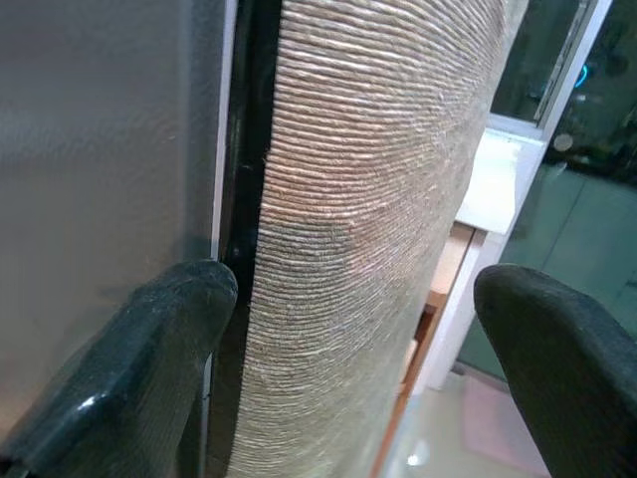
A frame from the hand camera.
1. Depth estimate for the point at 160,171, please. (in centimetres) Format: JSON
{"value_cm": 10.6}
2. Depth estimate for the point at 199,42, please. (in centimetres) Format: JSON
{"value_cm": 8.4}
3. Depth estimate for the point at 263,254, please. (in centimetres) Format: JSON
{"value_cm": 10.8}
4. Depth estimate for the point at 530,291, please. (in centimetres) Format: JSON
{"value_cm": 8.2}
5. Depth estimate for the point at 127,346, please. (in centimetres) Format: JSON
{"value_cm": 6.2}
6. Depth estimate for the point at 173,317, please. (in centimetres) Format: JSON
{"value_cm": 7.3}
